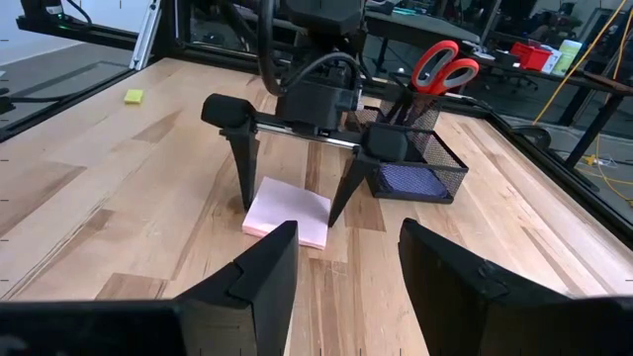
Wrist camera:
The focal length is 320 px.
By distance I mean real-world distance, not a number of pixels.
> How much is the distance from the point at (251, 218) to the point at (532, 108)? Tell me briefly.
Estimated: 160.0 inches.
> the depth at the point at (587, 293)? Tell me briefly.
Close to 12.3 inches.
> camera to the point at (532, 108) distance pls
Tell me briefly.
Looks like 137.8 inches.
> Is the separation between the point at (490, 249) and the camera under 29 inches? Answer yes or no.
yes
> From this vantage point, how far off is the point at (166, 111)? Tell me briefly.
About 18.3 inches.
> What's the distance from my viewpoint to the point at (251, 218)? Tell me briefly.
Approximately 12.0 inches.
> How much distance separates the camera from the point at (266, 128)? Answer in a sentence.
It's about 11.2 inches away.
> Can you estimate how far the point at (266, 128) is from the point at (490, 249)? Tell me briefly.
approx 10.4 inches
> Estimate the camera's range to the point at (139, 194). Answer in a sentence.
The depth is 12.0 inches.
